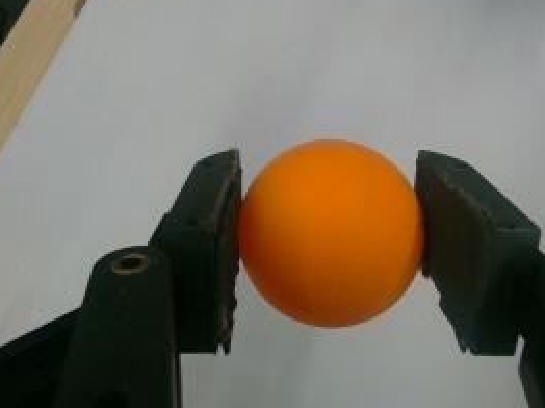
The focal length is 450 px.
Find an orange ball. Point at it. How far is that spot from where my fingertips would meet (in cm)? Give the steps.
Where the fingertips would meet: pixel (327, 188), depth ≈ 11.4 cm
Orange ball: pixel (329, 230), depth ≈ 7.6 cm
Ahead = object depth - fingertip depth = 7.6 - 11.4 = -3.8 cm
Right of the fingertips ≈ -0.3 cm
Down from the fingertips ≈ 0.5 cm
Total distance = √(ahead² + right² + down²) = √((-3.8)² + (-0.3)² + 0.5²) = 3.8 cm
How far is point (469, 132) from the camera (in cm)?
30.3
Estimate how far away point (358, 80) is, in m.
0.34
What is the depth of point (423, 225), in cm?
8.4
